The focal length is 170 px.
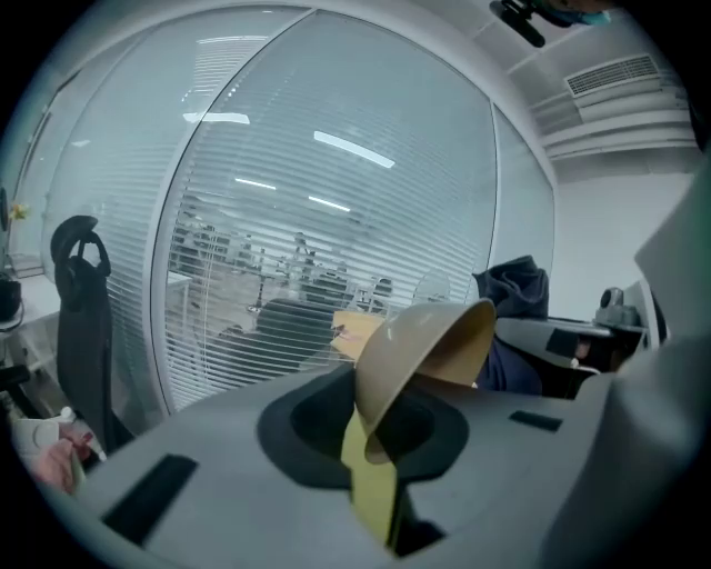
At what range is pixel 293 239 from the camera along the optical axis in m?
0.392

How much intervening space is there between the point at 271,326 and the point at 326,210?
1.096 ft

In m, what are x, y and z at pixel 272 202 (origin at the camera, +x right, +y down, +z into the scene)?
(-0.203, -0.198, 0.361)

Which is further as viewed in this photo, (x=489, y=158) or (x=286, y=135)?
(x=489, y=158)

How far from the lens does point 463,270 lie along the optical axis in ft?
1.831

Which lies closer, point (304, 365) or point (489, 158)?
point (304, 365)

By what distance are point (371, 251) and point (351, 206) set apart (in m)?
0.133

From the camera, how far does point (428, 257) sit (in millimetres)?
505

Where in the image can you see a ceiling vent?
(612, 77)

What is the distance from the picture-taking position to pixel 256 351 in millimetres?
410

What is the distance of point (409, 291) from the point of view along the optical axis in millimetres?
506

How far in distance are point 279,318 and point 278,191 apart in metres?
0.323

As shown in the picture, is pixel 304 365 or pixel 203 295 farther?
pixel 304 365

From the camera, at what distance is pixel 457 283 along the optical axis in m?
0.557

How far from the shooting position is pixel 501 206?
576 millimetres

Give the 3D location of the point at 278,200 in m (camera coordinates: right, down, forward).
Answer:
(-0.190, -0.203, 0.363)

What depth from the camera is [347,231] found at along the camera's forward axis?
0.425 metres

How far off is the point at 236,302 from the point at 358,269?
0.335 metres
